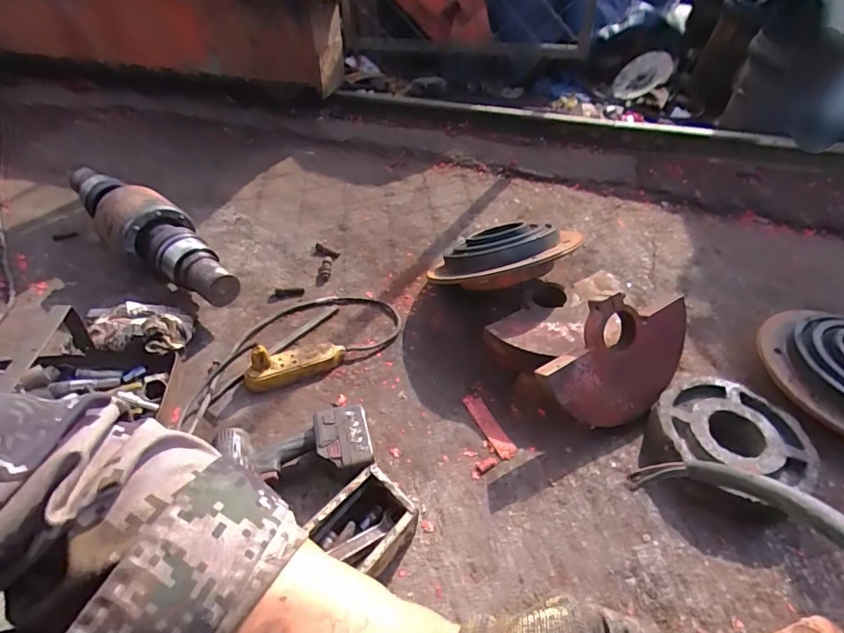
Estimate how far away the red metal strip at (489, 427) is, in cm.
86.5
